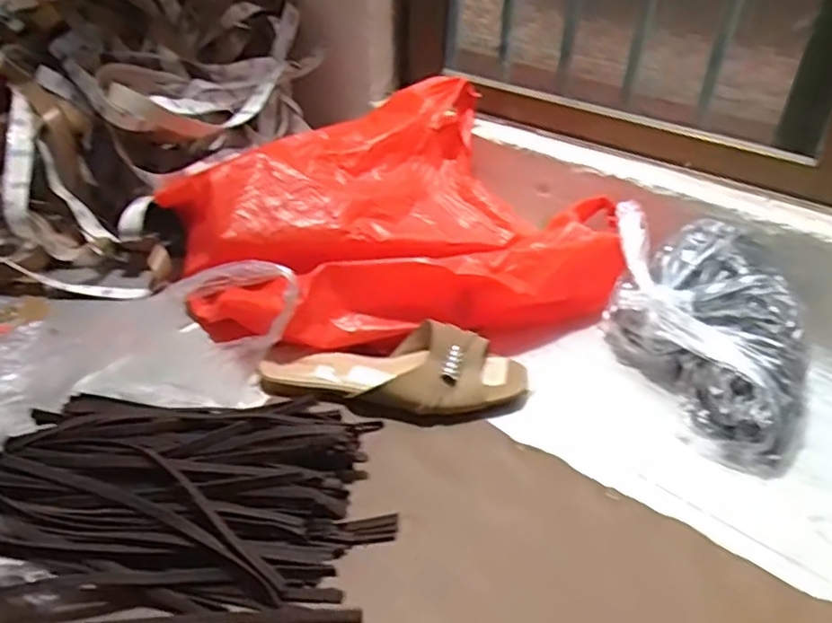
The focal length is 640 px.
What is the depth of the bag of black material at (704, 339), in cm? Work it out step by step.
Edges: (711, 218), (711, 459)
Physical size ~ 22.9 cm
Apparent size = 459 - 218 = 241 px
Distance from the camera = focal length * physical size / apparent size = 640 * 22.9 / 241 = 60.8 cm
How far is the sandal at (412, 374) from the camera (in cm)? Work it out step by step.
Edges: (261, 388), (524, 366)
Physical size ~ 23.7 cm
Apparent size = sqrt((524 - 261)**2 + (388 - 366)**2) = 264 px
Distance from the camera = focal length * physical size / apparent size = 640 * 23.7 / 264 = 57.5 cm
